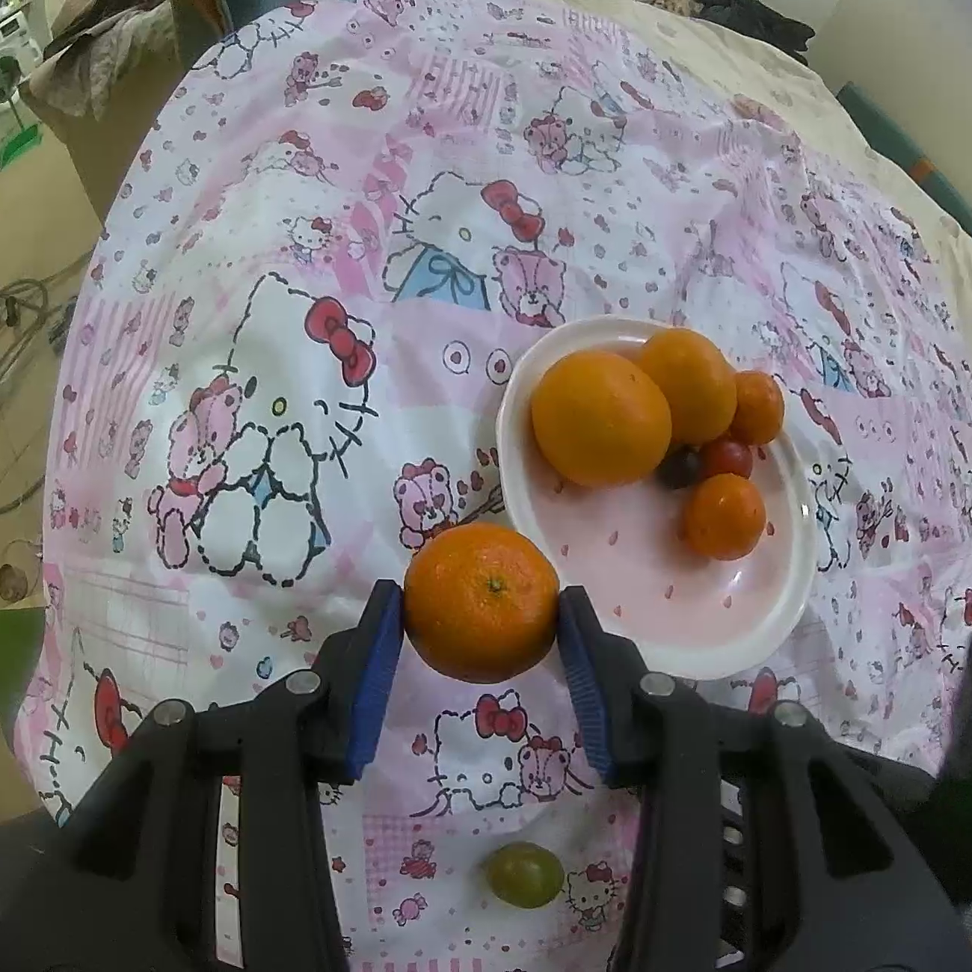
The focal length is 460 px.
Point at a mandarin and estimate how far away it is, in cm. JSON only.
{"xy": [481, 604], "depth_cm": 10.9}
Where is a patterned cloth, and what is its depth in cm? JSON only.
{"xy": [267, 315], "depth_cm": 18.3}
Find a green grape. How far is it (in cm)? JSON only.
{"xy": [525, 873], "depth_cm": 13.3}
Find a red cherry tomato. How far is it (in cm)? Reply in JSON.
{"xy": [728, 457], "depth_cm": 22.2}
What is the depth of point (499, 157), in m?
0.292
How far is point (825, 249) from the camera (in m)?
0.338
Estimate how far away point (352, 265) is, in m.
0.216
